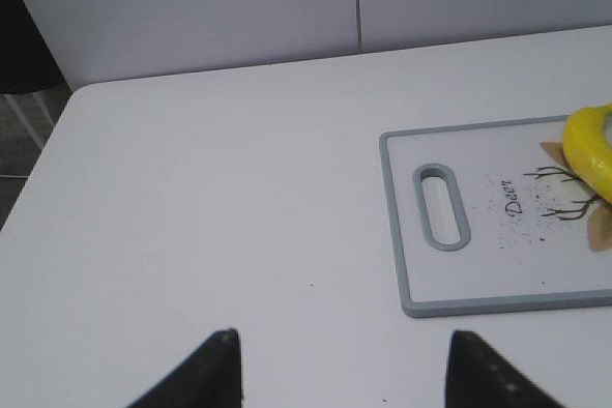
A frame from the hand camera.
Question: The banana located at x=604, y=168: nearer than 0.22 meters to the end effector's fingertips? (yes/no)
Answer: No.

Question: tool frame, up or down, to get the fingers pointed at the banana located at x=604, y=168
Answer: Down.

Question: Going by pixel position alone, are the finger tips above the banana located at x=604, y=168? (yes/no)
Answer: No.

